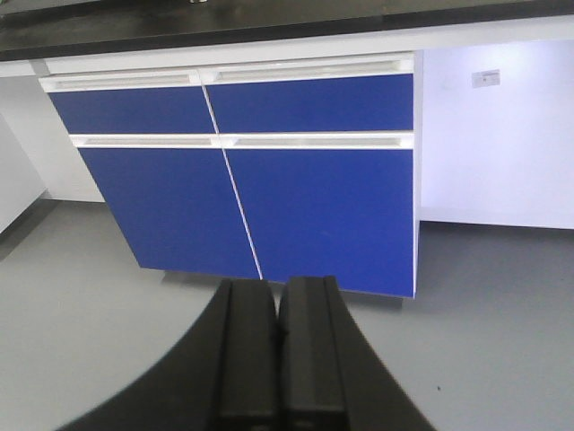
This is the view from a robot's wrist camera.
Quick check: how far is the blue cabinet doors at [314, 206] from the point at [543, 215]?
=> 68.1 cm
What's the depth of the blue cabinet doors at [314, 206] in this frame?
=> 98.4 cm
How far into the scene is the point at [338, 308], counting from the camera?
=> 9.9 cm
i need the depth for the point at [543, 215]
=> 121.4 cm
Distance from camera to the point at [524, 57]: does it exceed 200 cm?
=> No
